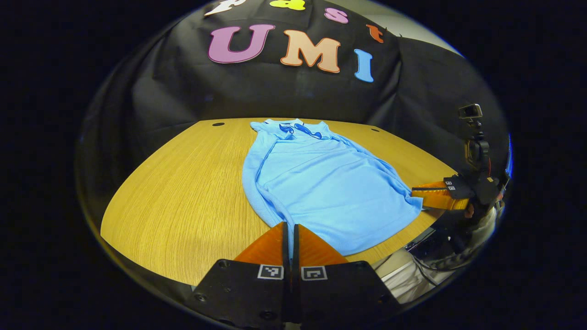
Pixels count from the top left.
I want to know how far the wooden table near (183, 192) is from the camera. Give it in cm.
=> 18.8 centimeters
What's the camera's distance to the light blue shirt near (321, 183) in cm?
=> 24.9 centimeters
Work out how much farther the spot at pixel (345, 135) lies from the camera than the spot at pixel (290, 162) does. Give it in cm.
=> 21.4 centimeters
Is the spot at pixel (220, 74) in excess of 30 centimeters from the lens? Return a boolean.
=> true
